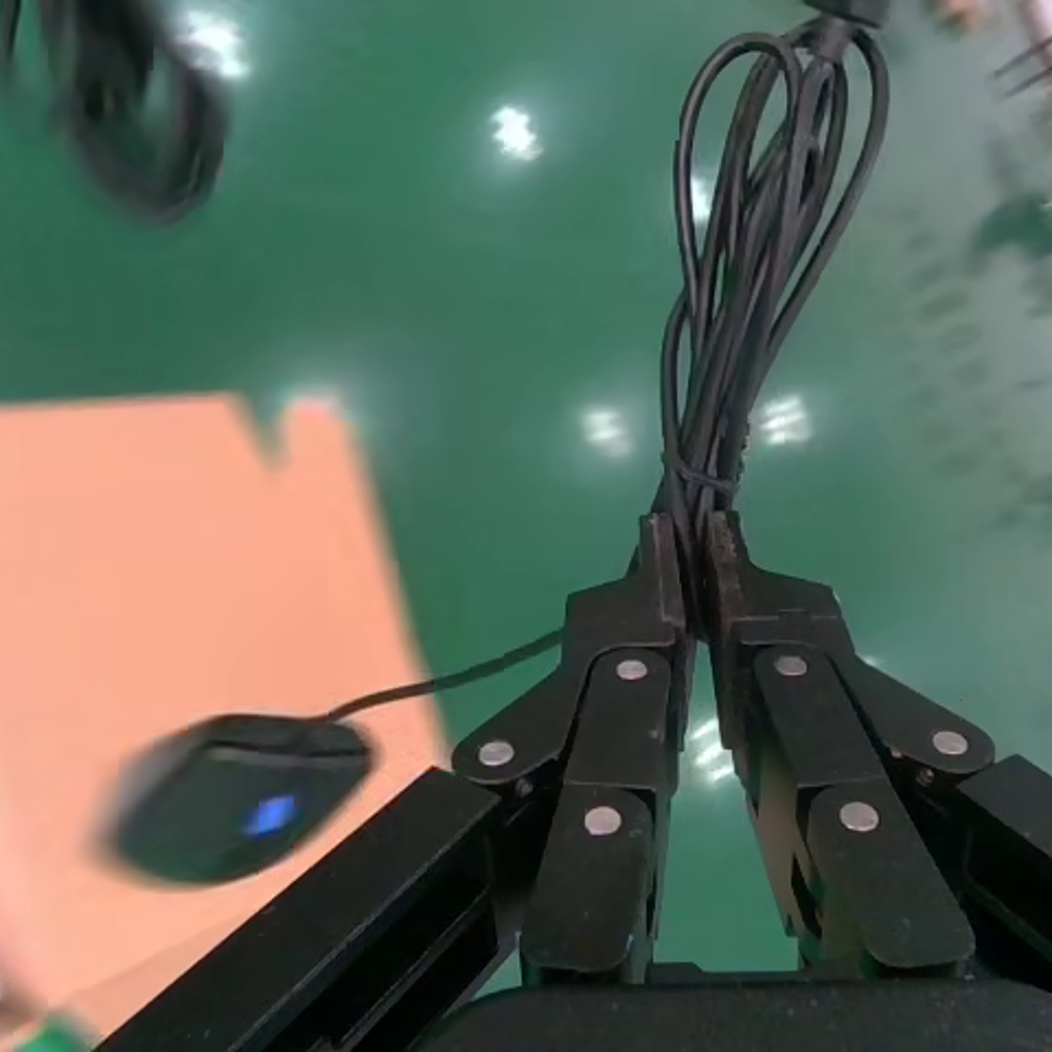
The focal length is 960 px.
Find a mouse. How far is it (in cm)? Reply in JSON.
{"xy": [235, 787], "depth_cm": 48.4}
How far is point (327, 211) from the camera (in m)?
0.77
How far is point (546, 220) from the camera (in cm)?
97.1
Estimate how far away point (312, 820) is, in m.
0.51
